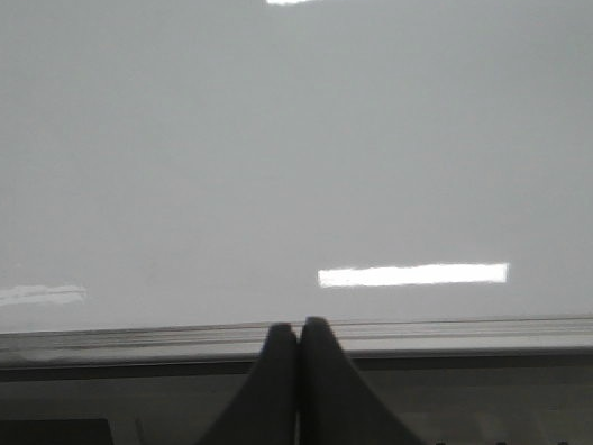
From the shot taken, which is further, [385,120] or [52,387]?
[52,387]

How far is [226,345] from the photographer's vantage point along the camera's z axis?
0.320m

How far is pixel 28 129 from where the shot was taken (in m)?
0.361

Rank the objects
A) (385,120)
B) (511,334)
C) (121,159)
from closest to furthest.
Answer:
1. (511,334)
2. (385,120)
3. (121,159)

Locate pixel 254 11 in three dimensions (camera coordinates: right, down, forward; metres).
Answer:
(-0.026, -0.133, 0.345)

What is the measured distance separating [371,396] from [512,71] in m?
0.279

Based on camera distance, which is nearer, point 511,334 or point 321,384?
point 321,384

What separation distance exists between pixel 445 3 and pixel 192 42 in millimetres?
157

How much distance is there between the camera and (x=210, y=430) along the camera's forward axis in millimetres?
76

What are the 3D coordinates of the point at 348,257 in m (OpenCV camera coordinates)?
(0.030, 0.021, 0.319)

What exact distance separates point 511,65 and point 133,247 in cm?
24.8

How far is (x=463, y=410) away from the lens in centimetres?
35.9

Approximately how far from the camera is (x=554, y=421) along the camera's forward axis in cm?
35.7

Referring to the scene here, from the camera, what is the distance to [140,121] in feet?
1.147

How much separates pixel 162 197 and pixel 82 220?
0.053m

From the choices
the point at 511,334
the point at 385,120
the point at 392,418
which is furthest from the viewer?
the point at 385,120

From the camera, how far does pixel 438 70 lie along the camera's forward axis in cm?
32.1

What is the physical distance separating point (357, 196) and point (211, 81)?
11.8 centimetres

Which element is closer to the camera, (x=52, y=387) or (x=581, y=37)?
(x=581, y=37)

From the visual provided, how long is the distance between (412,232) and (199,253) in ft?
0.418

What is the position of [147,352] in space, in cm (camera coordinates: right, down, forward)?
(-8.7, 7.6, 32.5)

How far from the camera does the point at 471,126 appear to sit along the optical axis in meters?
0.315

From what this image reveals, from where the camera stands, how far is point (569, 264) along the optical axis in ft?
0.986
